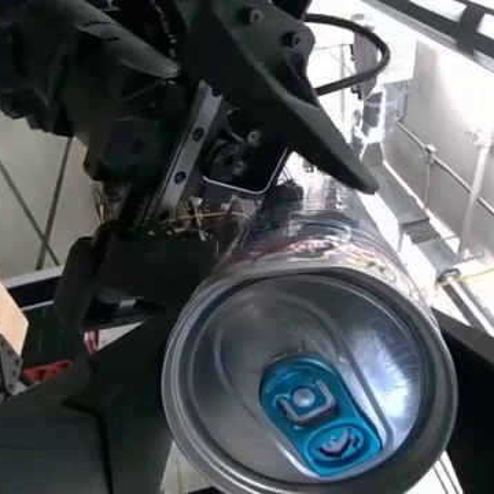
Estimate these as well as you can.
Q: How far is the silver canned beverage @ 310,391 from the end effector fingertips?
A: 30 millimetres
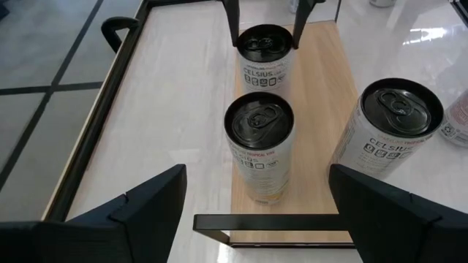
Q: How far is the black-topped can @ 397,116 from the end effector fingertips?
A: 131 millimetres
